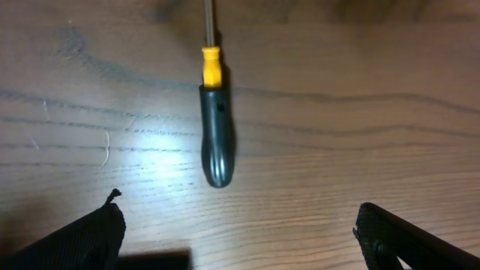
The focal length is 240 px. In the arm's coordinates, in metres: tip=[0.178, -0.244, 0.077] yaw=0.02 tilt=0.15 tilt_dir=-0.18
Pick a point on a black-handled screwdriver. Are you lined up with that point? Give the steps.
Black-handled screwdriver: at (215, 142)
Spot straight below the gripper: (222, 137)
Gap right in the image ~ -0.005 m
Gap up in the image ~ -0.004 m
Image right, in the arm's axes = (cos(yaw), sin(yaw)) = (cos(0.02), sin(0.02)) = (1.000, 0.020)
Image up, in the arm's axes = (-sin(yaw), cos(yaw)) = (-0.020, 1.000)
Move = gap right * image right + gap up * image up = -0.005 * (1.000, 0.020) + (-0.004) * (-0.020, 1.000) = (-0.005, -0.004) m
Target = tip + move = (0.178, -0.244) + (-0.005, -0.004) = (0.173, -0.248) m
Distance to move = sqrt((-0.005)**2 + (-0.004)**2) = 0.006 m
Lined up (within 0.02 m)? 0.006 < 0.02, so yes
